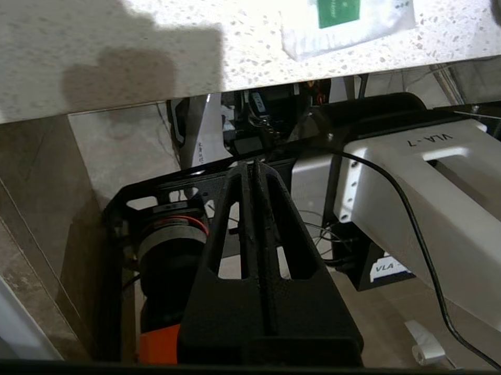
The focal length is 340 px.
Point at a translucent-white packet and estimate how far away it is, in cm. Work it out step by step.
Position in the image: (326, 24)
Edge pixels: (282, 29), (404, 29)
Span in pixels = 404 - 282 = 122 px
Physical span ≈ 8.9 cm
Distance from the camera = focal length × physical span / span in pixels = 340 × 8.9 / 122 = 24.8 cm
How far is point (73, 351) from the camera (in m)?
0.885
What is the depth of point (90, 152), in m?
1.213
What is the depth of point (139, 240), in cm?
39.4
